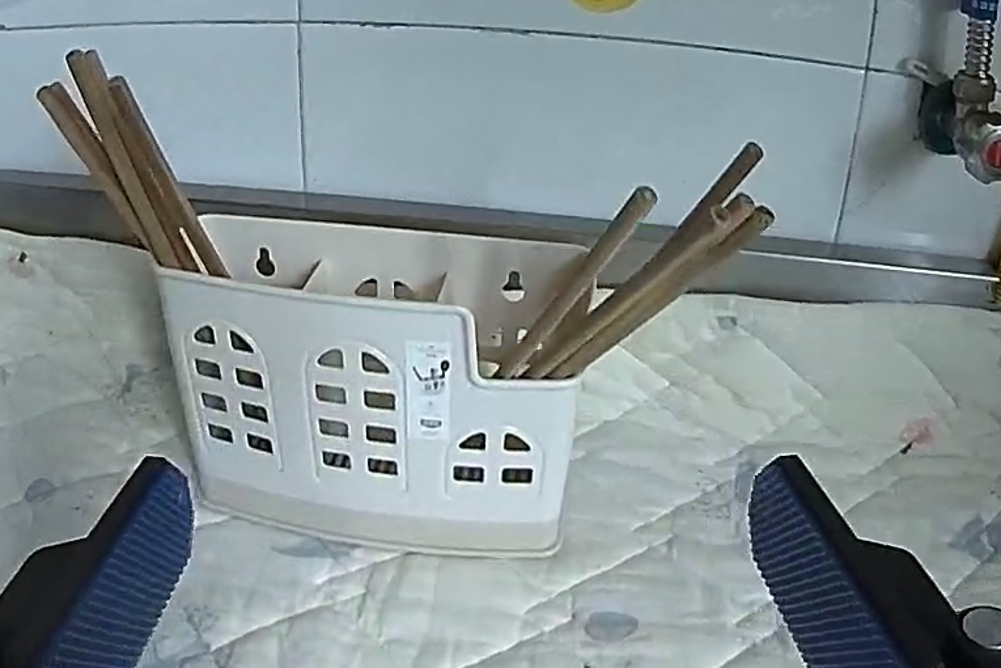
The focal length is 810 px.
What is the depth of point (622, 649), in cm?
32.3
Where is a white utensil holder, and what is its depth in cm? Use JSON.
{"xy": [339, 404], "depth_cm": 34.8}
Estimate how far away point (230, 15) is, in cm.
46.3
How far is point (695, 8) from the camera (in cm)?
41.5
